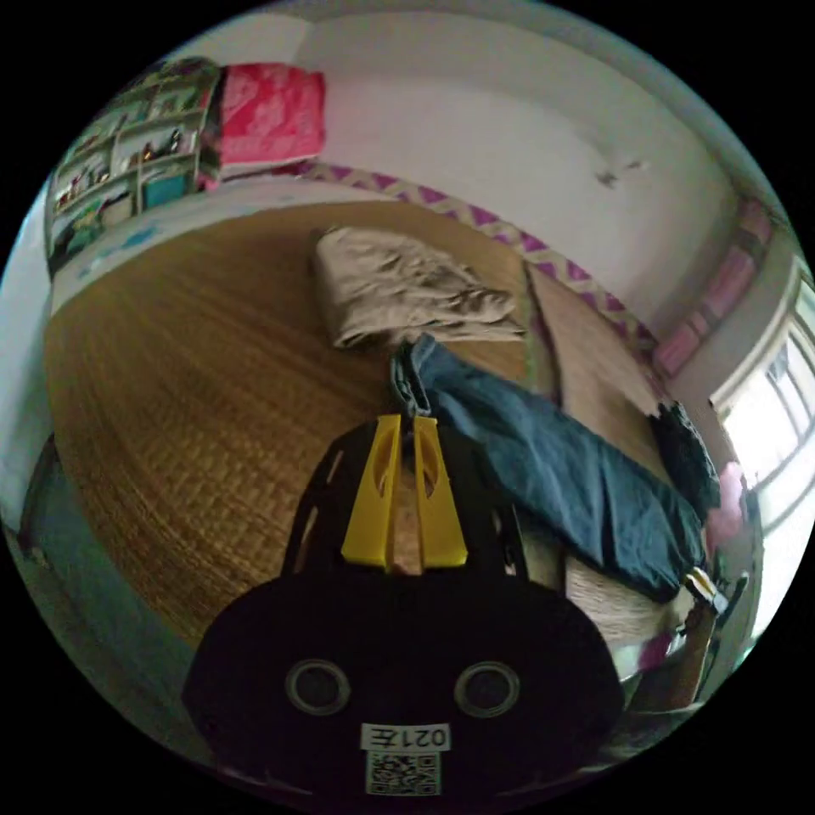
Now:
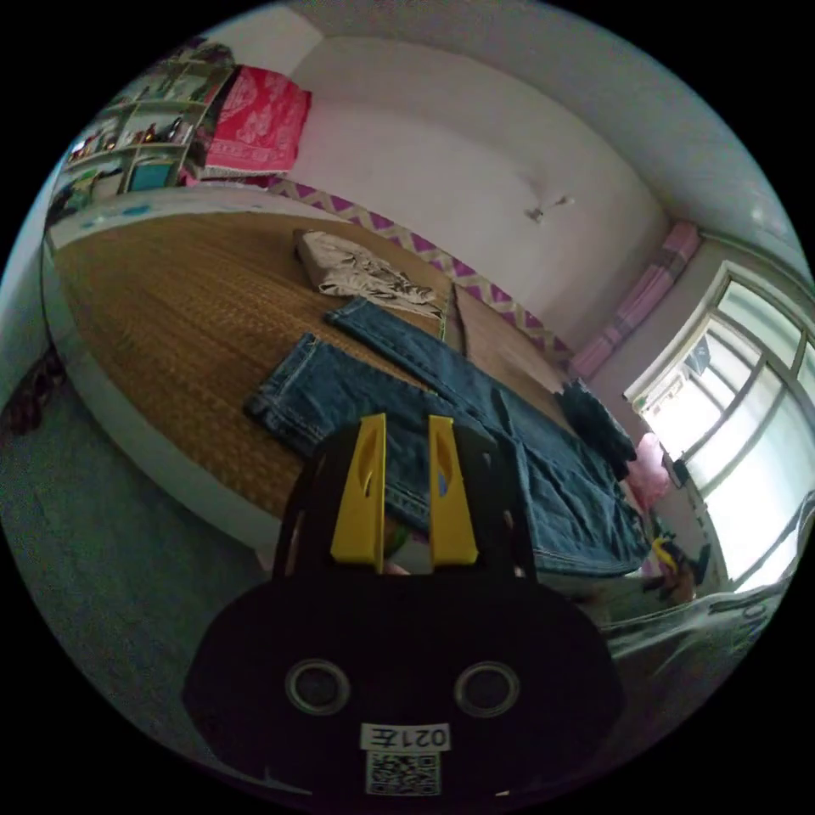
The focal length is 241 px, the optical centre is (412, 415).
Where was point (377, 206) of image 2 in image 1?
[425, 179]
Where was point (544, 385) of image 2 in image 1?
[639, 406]
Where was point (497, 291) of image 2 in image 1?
[573, 268]
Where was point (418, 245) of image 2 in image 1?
[478, 218]
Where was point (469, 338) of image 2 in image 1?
[561, 358]
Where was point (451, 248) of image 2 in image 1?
[516, 220]
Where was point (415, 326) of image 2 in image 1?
[493, 368]
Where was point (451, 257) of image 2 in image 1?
[517, 230]
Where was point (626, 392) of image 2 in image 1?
[713, 397]
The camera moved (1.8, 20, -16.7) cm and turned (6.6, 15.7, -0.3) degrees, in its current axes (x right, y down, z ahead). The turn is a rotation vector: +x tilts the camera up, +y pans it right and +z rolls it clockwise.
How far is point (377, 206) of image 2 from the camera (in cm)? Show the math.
In image 1: (425, 179)
Lens distortion: too large to triangulate
Estimated depth ~ 149.6 cm
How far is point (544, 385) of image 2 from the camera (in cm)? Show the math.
In image 1: (639, 406)
Lens distortion: too large to triangulate
Estimated depth ~ 106.1 cm
